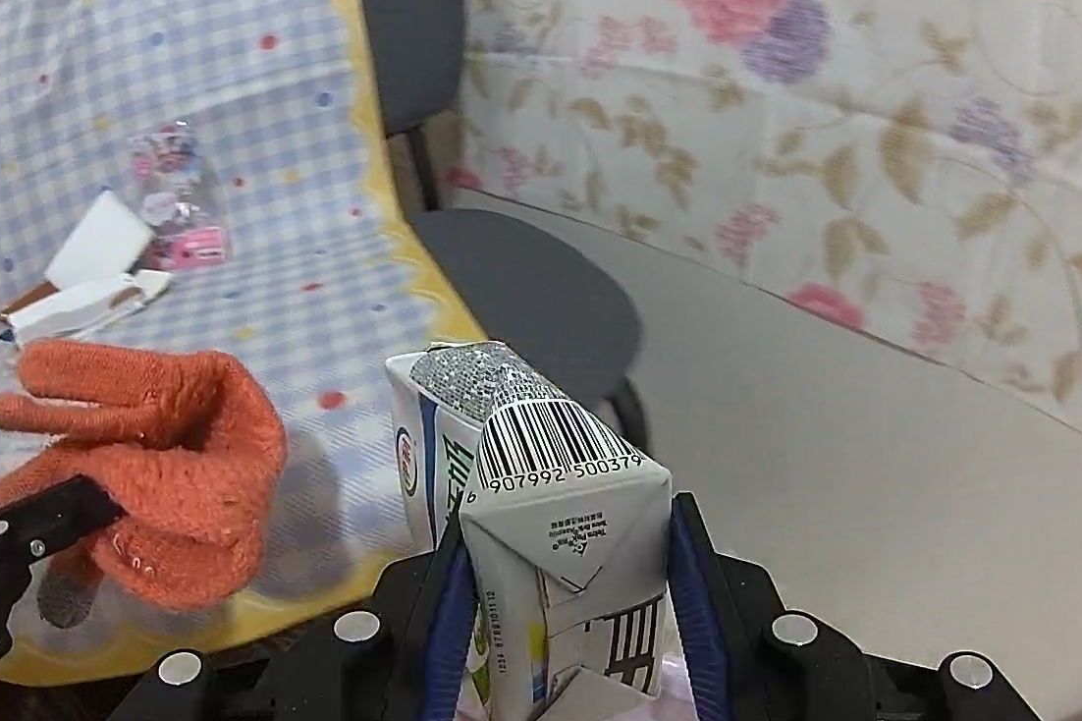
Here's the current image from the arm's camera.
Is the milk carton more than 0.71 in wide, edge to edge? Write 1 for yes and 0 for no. 1
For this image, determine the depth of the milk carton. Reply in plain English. The milk carton is at a depth of 4.1 in.
